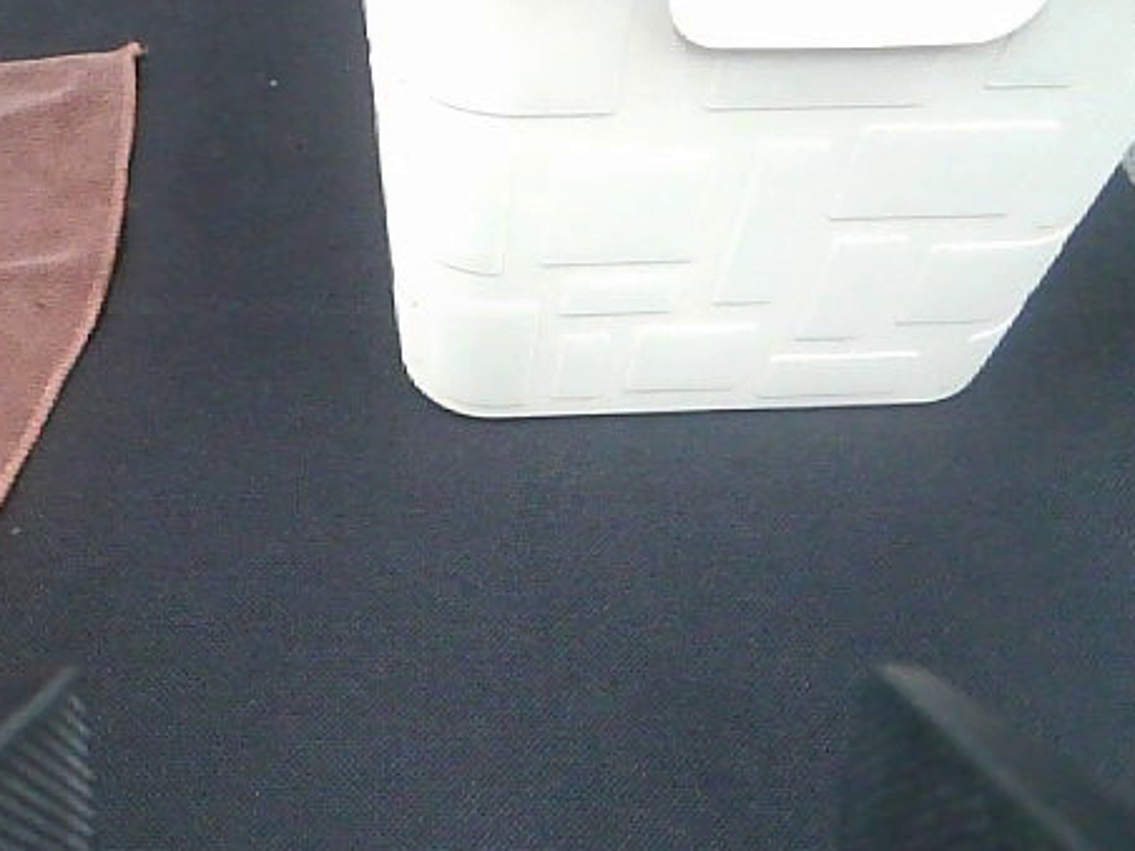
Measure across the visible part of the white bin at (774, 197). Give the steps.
Actual size ~ 21.4 cm
Edge pixels: (380, 145), (1131, 145)
Size in the image = 1131 - 380 = 751 px
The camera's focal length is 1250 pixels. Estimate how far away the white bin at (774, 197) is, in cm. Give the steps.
Depth = focal length * actual size / size in the image = 1250 * 21.4 / 751 = 35.6 cm
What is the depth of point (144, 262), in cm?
49.3
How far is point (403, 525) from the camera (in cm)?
42.4
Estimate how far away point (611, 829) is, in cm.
36.2
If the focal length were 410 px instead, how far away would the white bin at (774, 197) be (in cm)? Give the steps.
Depth = focal length * actual size / size in the image = 410 * 21.4 / 751 = 11.7 cm
